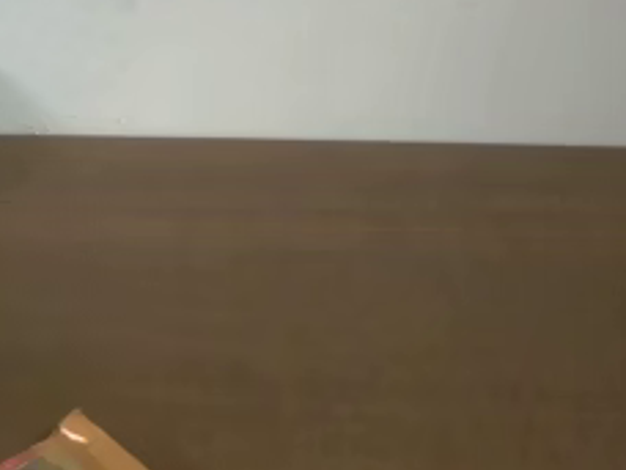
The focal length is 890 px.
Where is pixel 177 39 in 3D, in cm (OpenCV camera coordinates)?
(-9.2, -13.1, 59.4)

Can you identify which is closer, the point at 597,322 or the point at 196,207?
the point at 597,322

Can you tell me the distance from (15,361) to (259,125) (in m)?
0.29

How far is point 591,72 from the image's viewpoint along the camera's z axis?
62.8 centimetres

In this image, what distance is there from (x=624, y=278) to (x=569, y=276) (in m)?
0.03

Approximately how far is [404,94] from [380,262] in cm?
17.2

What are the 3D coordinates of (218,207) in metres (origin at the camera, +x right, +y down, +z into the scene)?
(-0.058, -0.016, 0.536)

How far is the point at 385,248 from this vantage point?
0.51 m

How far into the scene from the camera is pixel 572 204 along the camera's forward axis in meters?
0.57

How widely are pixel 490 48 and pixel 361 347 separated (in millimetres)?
273

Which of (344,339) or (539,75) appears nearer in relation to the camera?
(344,339)

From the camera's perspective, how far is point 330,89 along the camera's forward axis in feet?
2.03

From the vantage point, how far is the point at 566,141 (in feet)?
2.13

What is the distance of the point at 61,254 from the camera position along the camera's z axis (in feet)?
1.55

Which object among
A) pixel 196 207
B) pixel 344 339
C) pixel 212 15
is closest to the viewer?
pixel 344 339

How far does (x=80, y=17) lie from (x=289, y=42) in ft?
0.46

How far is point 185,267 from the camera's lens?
0.47 m

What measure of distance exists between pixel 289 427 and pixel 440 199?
0.23m

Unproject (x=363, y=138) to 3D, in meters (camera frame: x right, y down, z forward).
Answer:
(0.032, -0.066, 0.639)

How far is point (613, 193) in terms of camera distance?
586 millimetres

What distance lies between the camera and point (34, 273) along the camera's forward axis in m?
0.45

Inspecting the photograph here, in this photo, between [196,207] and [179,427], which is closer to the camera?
[179,427]

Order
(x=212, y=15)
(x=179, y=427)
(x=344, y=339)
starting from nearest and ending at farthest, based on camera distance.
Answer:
1. (x=179, y=427)
2. (x=344, y=339)
3. (x=212, y=15)
